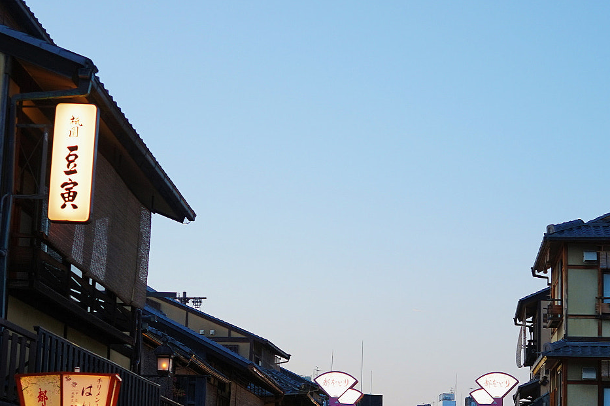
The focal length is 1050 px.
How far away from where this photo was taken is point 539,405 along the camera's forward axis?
159ft

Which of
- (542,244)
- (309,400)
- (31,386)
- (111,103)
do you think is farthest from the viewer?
(309,400)

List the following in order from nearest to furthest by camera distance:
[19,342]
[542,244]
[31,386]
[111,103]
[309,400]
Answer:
[31,386] → [19,342] → [111,103] → [542,244] → [309,400]

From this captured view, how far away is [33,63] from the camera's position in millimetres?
15483

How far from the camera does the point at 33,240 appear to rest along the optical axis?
16190 millimetres

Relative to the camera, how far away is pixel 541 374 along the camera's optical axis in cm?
5040

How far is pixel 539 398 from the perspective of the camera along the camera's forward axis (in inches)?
1921

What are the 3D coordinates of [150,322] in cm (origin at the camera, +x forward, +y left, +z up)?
(3749, 547, -424)

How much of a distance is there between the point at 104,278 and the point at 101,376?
31.8 feet

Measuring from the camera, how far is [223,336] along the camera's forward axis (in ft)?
176

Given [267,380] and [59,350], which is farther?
[267,380]

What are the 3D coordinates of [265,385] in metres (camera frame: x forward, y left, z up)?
(46.17, 1.75, -8.02)

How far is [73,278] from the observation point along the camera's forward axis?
18.1 metres

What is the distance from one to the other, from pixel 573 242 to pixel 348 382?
40.2 feet

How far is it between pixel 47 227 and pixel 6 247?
1267 mm

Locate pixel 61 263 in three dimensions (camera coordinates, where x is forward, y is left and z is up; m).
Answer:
(17.37, 3.96, -1.00)

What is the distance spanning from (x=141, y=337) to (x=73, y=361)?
7303mm

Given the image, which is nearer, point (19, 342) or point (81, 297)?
point (19, 342)

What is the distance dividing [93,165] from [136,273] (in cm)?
688

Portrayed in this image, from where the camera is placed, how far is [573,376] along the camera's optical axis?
38.2 metres

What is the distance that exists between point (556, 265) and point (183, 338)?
15.1m

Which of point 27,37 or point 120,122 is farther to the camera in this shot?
point 120,122

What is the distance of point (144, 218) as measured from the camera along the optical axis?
23022mm
